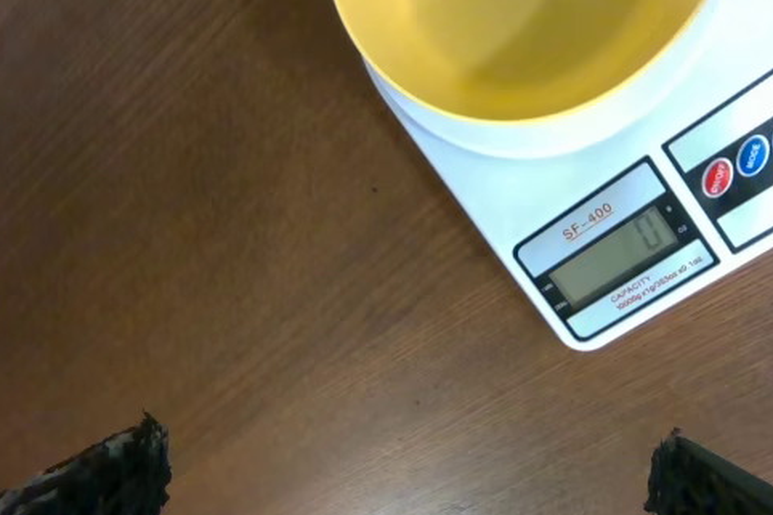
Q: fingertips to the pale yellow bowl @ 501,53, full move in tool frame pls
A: Right 3.2 cm; up 6.2 cm; forward 14.3 cm
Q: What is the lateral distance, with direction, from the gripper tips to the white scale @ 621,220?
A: Right 8.6 cm
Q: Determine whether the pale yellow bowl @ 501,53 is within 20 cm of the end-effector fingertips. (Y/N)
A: Y
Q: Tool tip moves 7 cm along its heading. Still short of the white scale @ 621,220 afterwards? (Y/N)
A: Y
